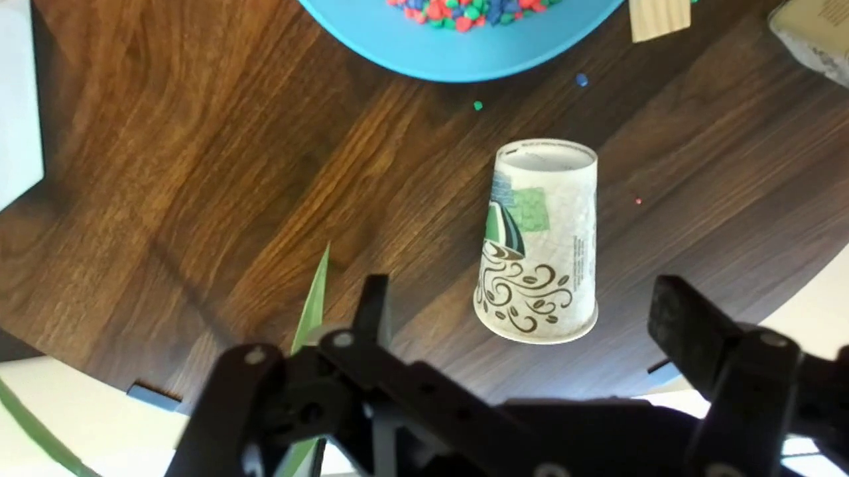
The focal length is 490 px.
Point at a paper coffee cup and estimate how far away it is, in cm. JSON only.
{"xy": [541, 242], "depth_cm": 29.1}
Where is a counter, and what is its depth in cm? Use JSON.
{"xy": [265, 153], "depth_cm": 33.6}
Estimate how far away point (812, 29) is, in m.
0.244
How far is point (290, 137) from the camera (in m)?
0.329
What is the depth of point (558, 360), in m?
0.464
